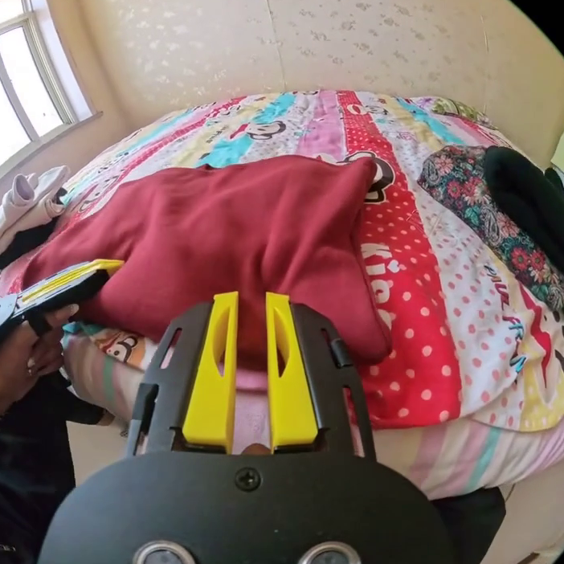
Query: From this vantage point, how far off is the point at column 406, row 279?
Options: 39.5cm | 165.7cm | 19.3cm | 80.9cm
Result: 19.3cm
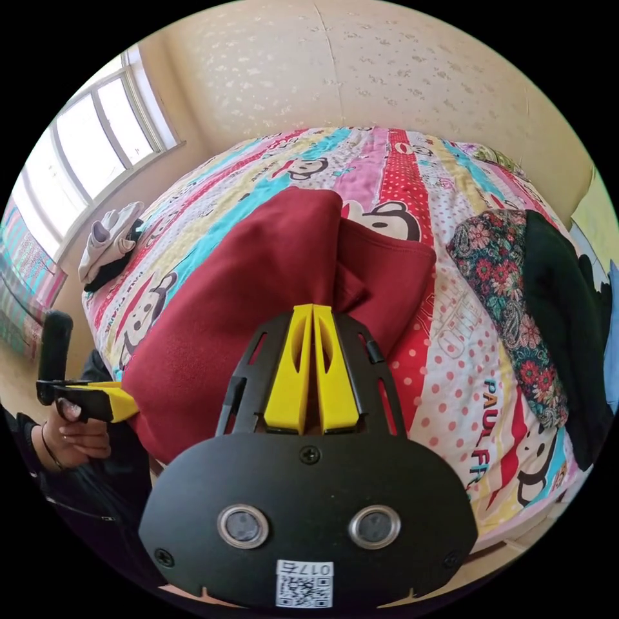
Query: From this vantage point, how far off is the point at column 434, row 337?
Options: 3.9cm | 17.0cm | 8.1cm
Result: 17.0cm
